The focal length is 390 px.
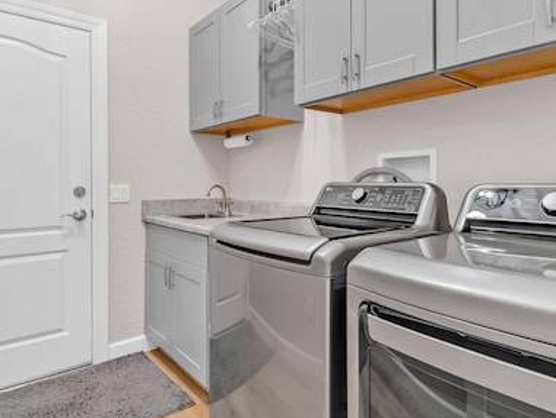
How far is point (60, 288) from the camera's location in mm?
2530

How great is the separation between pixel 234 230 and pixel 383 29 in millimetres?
890

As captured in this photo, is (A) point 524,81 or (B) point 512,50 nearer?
(B) point 512,50

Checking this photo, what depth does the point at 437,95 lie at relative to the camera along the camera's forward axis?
5.04 feet

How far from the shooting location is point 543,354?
1.82 feet

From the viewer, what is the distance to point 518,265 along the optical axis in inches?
27.3

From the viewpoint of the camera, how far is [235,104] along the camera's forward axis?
7.65ft

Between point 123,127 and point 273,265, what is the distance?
6.54 ft

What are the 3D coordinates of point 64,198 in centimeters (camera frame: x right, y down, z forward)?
(-125, -8, 251)

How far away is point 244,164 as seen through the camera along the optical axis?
2935 mm

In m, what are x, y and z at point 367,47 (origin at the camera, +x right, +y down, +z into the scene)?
(0.34, -0.62, 1.40)

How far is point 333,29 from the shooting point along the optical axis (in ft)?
5.03

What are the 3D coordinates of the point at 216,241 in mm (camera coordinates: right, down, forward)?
(-200, 109, 1392)

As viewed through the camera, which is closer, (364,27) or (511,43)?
(511,43)

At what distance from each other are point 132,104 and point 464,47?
223 cm

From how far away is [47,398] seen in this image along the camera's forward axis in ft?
7.42

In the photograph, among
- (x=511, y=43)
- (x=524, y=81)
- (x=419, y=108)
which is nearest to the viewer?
(x=511, y=43)

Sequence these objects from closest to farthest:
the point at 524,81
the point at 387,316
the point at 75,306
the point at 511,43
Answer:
the point at 387,316, the point at 511,43, the point at 524,81, the point at 75,306

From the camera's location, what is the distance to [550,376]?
1.84ft

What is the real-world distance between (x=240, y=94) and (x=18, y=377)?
201cm

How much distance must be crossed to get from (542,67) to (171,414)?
220 cm

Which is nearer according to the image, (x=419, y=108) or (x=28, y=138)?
(x=419, y=108)

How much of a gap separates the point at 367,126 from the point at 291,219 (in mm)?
700
